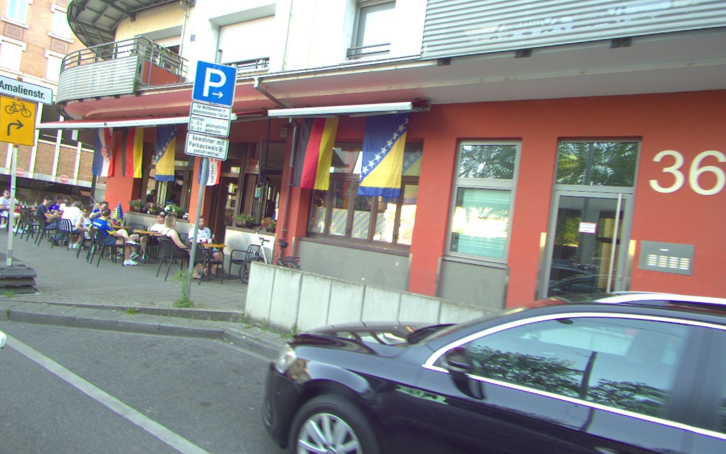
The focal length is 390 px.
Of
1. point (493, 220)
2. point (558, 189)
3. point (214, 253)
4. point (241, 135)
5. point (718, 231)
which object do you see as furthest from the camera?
point (241, 135)

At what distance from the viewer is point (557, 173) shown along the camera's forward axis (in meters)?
6.11

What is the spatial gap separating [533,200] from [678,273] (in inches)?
82.7

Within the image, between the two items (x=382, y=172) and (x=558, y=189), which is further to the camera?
(x=382, y=172)

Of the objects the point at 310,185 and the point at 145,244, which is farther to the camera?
the point at 145,244

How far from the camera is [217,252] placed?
8.91 metres

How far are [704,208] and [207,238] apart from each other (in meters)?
8.49

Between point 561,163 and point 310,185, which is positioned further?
point 310,185

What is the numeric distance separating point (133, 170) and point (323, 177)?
22.4ft

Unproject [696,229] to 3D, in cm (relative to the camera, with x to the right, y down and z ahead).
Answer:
(445, 3, 508)

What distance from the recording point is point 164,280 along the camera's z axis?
7908mm

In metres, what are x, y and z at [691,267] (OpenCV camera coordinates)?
(4.36, 0.51, 5.04)

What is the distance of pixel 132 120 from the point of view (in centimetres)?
1089

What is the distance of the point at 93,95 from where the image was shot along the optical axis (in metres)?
10.3

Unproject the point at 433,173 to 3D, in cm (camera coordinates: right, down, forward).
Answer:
(127, -92, 700)

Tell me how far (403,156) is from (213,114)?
323 cm

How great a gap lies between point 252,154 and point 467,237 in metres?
6.09

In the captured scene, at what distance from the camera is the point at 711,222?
5.03 metres

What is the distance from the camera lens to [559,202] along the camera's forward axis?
6052 mm

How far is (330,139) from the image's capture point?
313 inches

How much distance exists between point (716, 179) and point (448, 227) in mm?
3677

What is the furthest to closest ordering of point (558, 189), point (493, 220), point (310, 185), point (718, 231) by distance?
point (310, 185) > point (493, 220) > point (558, 189) > point (718, 231)

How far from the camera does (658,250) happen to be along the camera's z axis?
5.25m
